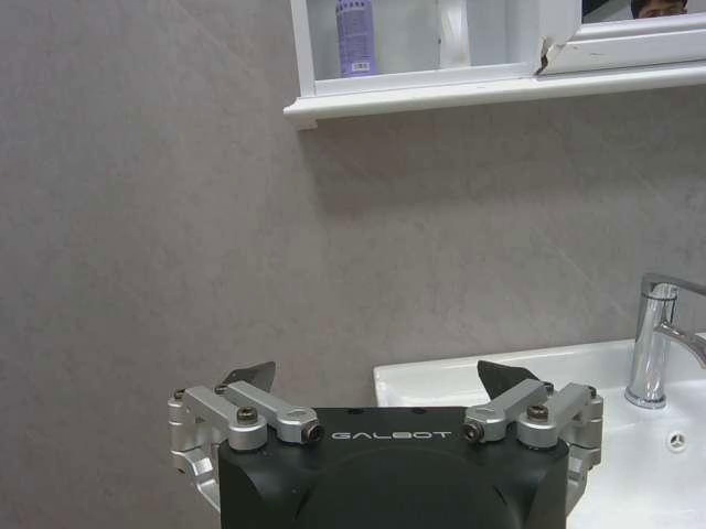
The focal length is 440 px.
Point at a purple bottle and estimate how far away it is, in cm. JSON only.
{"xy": [355, 36], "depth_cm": 51.4}
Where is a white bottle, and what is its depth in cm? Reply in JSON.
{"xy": [453, 32], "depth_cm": 51.2}
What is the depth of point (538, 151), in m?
0.625
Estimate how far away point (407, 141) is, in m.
0.617
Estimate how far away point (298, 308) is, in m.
0.666
